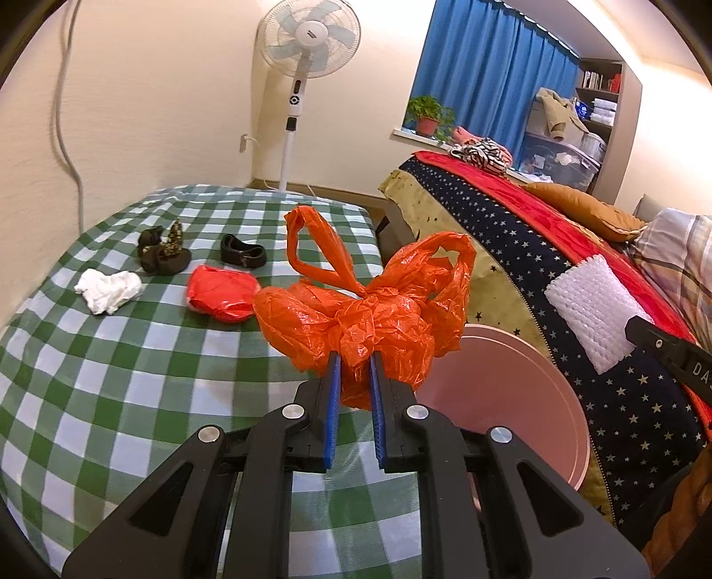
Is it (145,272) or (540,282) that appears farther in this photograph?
(540,282)

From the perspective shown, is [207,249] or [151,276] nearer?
[151,276]

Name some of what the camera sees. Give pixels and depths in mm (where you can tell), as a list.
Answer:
- bin (512, 392): 329 mm
- table (111, 356)
- plastic bag (370, 312): 133 mm
- curtain (490, 76): 1553 mm

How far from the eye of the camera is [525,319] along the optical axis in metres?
0.36

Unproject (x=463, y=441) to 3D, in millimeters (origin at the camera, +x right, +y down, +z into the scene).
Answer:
(29, 41, 62)

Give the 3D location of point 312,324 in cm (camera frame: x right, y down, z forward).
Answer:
(-2.2, 1.7, 13.5)

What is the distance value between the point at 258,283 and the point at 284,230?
0.15m

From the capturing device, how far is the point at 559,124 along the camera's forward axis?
1423 mm

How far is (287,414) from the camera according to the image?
0.07 metres

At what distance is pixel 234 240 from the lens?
313 millimetres

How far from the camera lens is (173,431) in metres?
0.14

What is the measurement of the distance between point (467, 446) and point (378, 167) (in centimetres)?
160.8

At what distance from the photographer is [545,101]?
143.3 cm

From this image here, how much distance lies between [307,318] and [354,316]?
24 millimetres

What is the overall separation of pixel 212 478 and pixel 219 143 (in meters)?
1.04

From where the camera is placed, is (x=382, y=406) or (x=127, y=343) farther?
(x=127, y=343)

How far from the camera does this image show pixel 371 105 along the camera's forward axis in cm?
124.1

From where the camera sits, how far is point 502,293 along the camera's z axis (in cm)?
42.3
